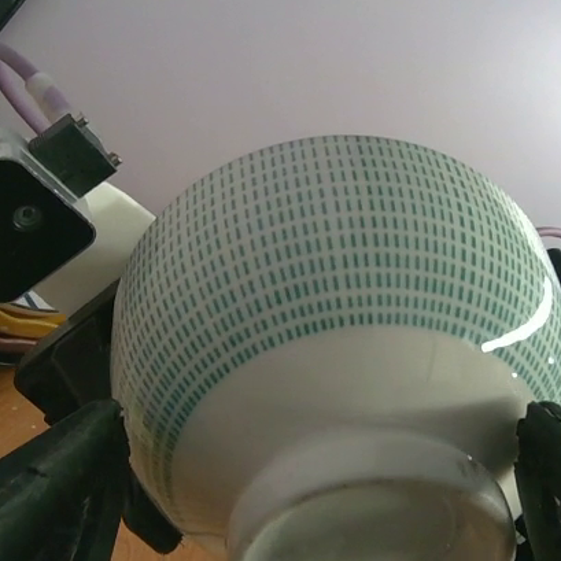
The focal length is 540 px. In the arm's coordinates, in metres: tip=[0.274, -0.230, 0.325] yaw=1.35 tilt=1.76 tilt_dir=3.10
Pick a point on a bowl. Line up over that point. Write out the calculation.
Bowl: pixel (343, 325)
Where the gripper would land: (209, 545)
Gap right in the image ≈ -0.012 m (measured in the arm's xy plane; from this camera angle, the point appears right of the landing spot)
Gap up in the image ≈ -0.005 m (measured in the arm's xy plane; from this camera angle, the point appears above the landing spot)
Image right, in the arm's axes = (cos(yaw), sin(yaw)) = (cos(1.35), sin(1.35)) = (0.219, 0.976)
Image up, in the arm's axes = (-sin(yaw), cos(yaw)) = (-0.976, 0.219)
Move = gap right × image right + gap up × image up = -0.012 × (0.219, 0.976) + (-0.005) × (-0.976, 0.219) = (0.002, -0.013) m
Goal = tip + move = (0.274, -0.230) + (0.002, -0.013) = (0.276, -0.243) m
Length of the move = √(0.002² + (-0.013)²) = 0.013 m
Already lined up (within 0.02 m)? 0.013 < 0.02, so yes
